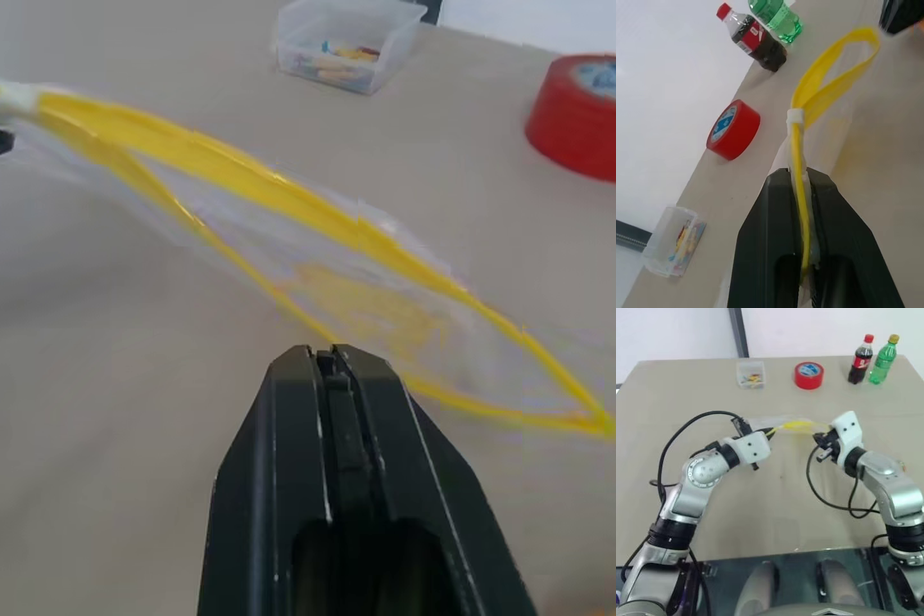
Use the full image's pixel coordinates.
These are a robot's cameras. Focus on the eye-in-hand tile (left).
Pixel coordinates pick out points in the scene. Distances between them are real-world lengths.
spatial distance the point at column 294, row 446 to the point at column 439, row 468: 0.018 m.
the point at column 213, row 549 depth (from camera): 0.056 m.
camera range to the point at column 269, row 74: 0.433 m.
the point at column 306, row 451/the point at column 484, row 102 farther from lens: The point at column 484, row 102.
